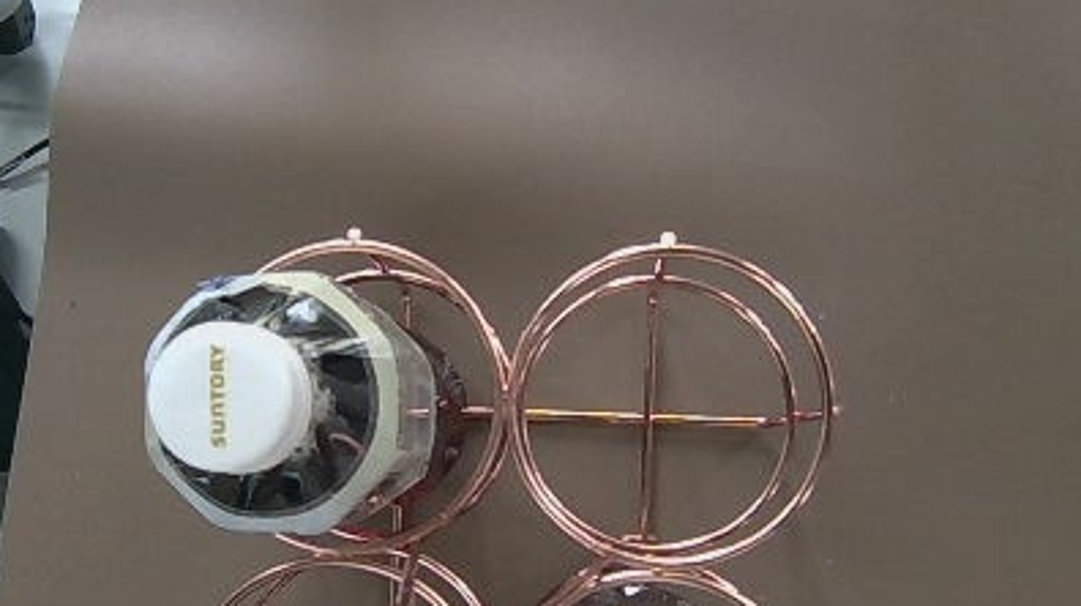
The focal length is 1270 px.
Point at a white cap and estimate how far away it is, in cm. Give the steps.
Position in the image: (230, 386)
Endpoints: (148, 398), (312, 398)
Span in pixels = 312 - 148 = 164 px
Actual span ≈ 3.3 cm
Distance from the camera = focal length × actual span / span in pixels = 1270 × 3.3 / 164 = 25.6 cm
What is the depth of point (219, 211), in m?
0.470
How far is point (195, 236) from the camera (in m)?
0.470
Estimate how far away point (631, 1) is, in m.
0.458
